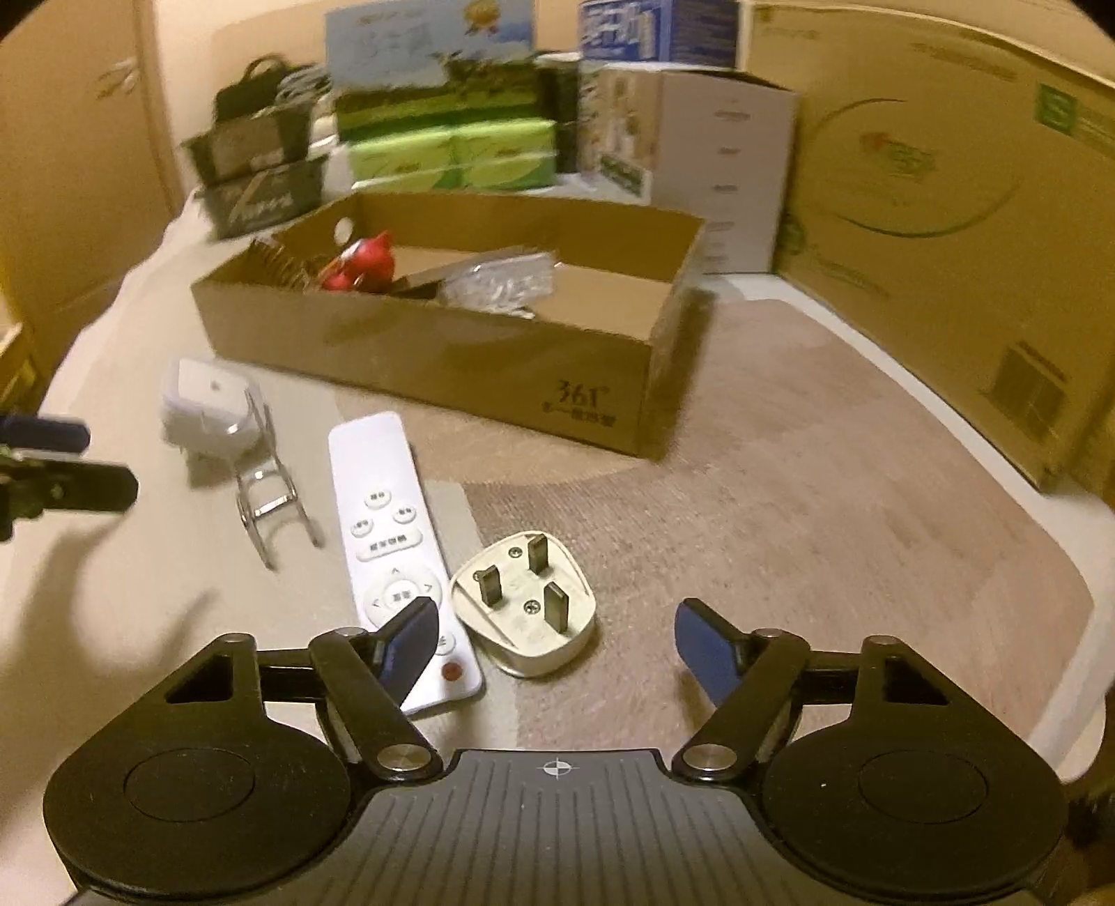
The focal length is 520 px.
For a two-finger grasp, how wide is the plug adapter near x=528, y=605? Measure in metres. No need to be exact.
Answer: 0.05
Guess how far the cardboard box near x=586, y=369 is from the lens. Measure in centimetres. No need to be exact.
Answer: 23
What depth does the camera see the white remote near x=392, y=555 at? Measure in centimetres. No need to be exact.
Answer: 20
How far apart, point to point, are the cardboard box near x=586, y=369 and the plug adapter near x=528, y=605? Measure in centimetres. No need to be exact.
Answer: 11
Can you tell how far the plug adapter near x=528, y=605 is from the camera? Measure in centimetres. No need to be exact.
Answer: 18
